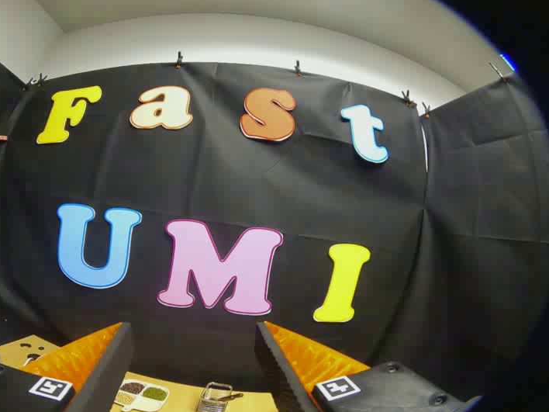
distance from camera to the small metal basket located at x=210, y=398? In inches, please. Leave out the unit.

18.4

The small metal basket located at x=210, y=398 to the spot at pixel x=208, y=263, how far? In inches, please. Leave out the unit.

17.7

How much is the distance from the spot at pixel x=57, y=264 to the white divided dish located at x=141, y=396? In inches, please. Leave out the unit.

22.7

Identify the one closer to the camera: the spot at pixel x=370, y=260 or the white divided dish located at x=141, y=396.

white divided dish located at x=141, y=396

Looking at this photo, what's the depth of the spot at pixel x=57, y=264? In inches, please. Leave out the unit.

23.6

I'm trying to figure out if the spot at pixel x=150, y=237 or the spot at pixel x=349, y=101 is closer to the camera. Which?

spot at pixel x=150, y=237

